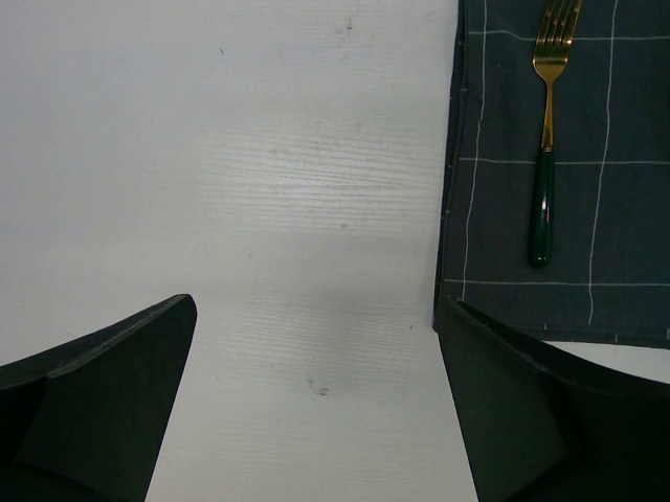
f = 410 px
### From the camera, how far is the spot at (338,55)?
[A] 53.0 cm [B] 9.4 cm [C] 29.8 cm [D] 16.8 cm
C

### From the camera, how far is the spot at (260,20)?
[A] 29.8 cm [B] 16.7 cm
A

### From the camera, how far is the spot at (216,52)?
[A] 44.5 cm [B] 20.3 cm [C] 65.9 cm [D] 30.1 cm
D

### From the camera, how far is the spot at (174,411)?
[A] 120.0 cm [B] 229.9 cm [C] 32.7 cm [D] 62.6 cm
C

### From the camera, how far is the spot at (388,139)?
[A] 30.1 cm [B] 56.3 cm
A

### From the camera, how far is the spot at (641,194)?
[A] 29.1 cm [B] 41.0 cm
A

